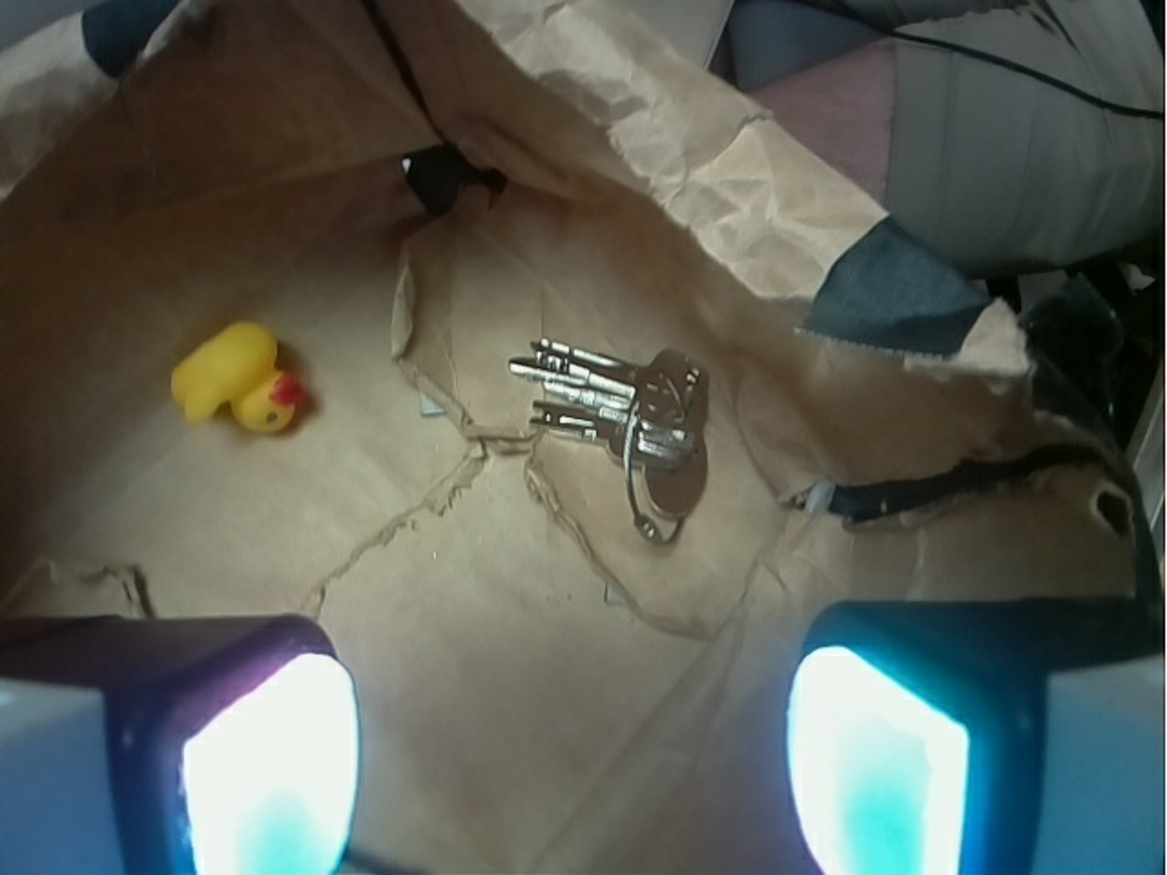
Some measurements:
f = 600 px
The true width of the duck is 0.026 metres.
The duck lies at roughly 0.156 metres from the camera.
